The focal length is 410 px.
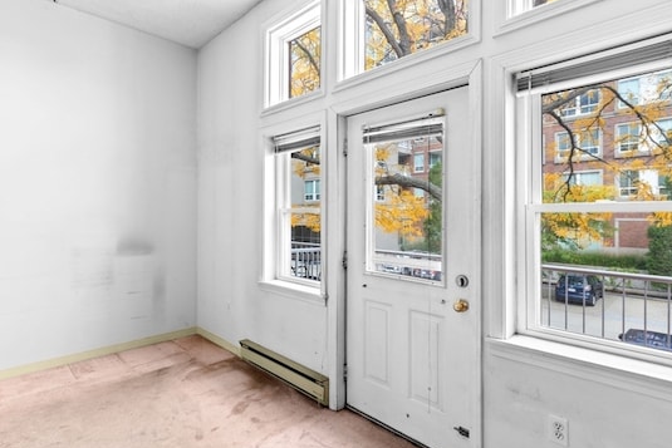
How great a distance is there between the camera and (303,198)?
328 cm

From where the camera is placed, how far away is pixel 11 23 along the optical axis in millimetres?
3188

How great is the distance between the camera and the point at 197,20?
3.68m

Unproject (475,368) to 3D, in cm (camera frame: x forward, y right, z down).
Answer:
(203, 68, 71)

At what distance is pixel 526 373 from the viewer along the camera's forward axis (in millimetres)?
1863

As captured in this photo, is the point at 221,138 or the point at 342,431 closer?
the point at 342,431

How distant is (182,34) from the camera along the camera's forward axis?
3.95 metres

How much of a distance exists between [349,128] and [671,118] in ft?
5.58

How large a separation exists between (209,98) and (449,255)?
3065 millimetres

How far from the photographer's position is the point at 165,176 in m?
4.10

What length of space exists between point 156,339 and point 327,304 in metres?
2.19

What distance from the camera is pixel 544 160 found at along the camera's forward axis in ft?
6.27

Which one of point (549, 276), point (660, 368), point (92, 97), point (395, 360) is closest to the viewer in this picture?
point (660, 368)

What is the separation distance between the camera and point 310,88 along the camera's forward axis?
322 centimetres

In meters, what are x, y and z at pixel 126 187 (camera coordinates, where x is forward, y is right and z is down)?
(3.85, -2.01, -0.35)

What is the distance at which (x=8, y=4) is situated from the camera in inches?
124

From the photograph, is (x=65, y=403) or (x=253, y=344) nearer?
(x=65, y=403)

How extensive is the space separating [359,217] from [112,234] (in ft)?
8.24

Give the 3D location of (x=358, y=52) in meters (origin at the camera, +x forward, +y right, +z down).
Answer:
(2.73, 0.15, -1.18)

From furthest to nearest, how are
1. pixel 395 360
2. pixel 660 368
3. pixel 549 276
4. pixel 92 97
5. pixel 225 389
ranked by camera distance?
pixel 92 97 > pixel 225 389 > pixel 395 360 > pixel 549 276 > pixel 660 368

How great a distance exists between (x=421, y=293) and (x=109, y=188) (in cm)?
305

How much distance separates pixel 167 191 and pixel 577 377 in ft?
12.3

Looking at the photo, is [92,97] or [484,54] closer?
[484,54]
